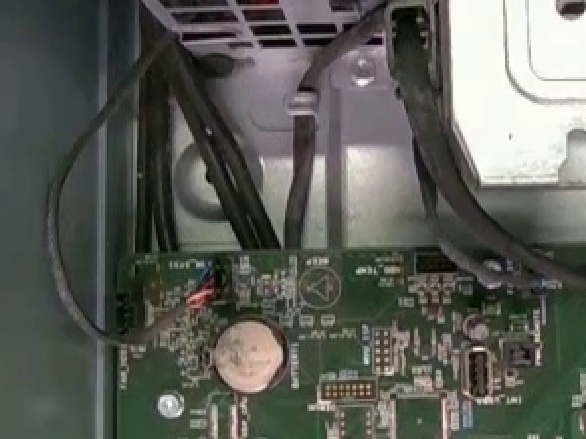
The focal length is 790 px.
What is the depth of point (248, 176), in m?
0.245
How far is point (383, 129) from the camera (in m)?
0.250
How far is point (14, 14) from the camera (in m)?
0.180
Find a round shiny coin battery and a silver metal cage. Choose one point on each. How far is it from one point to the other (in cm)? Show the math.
Round shiny coin battery: pixel (246, 351), depth ≈ 22.4 cm
Silver metal cage: pixel (571, 10), depth ≈ 15.7 cm
Offset across the image ≈ 11.2 cm
Depth offset = 22.4 - 15.7 = 6.7 cm
Straight-line distance = sqrt(offset across the image^2 + depth offset^2) = sqrt(11.2^2 + 6.7^2) = 13.1 cm
